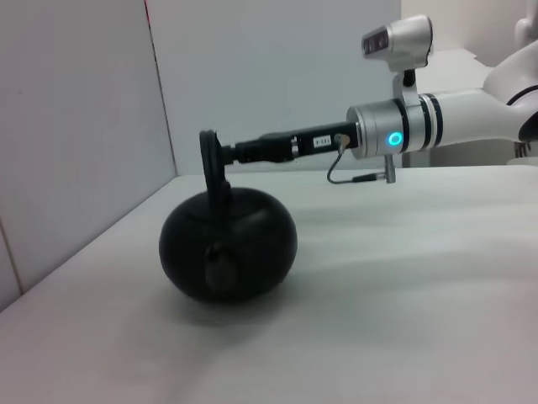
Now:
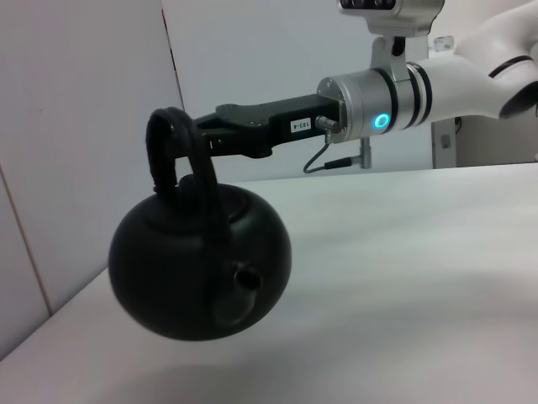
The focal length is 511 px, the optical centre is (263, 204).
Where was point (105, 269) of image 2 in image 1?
[78, 252]
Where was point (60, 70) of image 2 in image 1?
[38, 54]
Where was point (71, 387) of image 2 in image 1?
[41, 362]
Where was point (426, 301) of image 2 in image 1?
[385, 286]
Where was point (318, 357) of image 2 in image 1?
[280, 335]
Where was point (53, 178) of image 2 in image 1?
[28, 160]
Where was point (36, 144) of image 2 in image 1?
[12, 126]
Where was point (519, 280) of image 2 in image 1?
[472, 269]
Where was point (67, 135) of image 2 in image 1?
[43, 119]
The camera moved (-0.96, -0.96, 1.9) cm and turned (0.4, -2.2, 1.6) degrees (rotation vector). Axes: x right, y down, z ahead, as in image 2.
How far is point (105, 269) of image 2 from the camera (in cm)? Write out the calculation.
In image 1: (78, 252)
Lens distortion: small
Without the rotation = (78, 252) rotated by (-0.4, 2.2, -1.6) degrees = (101, 260)
Disparity in y = 260 - 269 = -9 px, too small to triangulate
Estimated depth ≈ 64.8 cm
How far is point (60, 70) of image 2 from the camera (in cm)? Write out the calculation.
In image 1: (38, 54)
Lens distortion: small
Without the rotation = (38, 54) rotated by (-0.4, 2.2, -1.6) degrees = (58, 66)
Disparity in y = 66 - 70 = -4 px, too small to triangulate
Estimated depth ≈ 58.9 cm
